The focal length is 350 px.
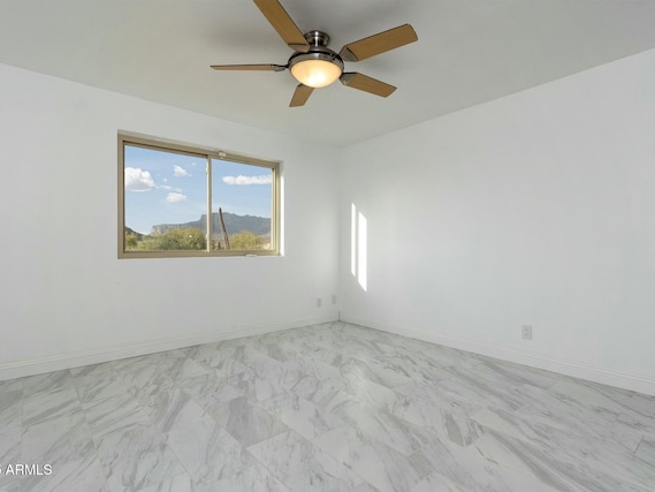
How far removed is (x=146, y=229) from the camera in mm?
3569

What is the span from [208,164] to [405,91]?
7.31 ft

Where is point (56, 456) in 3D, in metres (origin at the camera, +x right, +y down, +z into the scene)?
(-1.32, 1.03, 1.76)

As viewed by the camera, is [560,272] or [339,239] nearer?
[560,272]

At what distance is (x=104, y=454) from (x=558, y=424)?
2.47 meters

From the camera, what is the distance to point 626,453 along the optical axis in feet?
5.68

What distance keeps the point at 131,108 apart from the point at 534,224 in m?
3.78

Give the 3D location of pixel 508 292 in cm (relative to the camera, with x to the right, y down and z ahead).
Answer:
(166, 42, 317)

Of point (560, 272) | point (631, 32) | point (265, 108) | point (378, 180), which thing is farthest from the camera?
point (378, 180)

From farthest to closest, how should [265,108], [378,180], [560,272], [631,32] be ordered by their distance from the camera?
[378,180] → [265,108] → [560,272] → [631,32]

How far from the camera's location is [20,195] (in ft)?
9.31

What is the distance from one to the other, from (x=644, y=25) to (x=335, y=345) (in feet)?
11.3

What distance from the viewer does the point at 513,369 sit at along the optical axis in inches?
115

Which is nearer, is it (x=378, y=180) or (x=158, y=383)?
(x=158, y=383)

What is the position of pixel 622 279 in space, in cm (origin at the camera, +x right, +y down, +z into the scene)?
(219, 25, 255)

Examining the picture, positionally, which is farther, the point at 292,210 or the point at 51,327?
the point at 292,210

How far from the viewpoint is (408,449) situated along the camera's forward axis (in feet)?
5.87

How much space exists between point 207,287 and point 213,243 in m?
0.50

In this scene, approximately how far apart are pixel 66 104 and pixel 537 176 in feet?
13.3

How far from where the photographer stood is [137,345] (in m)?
3.34

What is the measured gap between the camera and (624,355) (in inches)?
99.2

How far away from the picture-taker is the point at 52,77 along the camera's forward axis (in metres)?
2.95

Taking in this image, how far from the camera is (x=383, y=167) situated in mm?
4345
